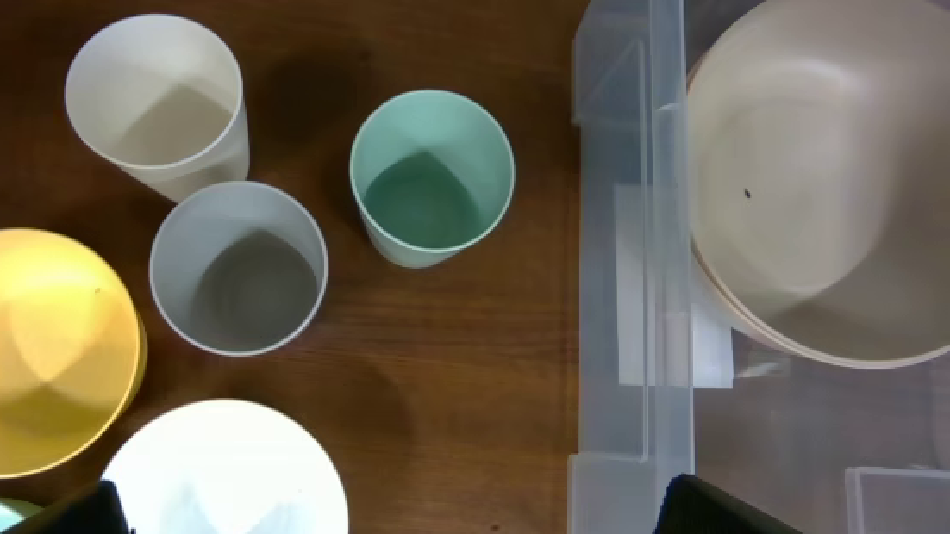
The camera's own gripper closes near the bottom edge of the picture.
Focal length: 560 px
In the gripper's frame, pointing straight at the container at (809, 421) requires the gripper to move down.
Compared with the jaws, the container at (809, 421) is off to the right.
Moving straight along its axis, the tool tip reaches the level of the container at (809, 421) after 0.205 meters.
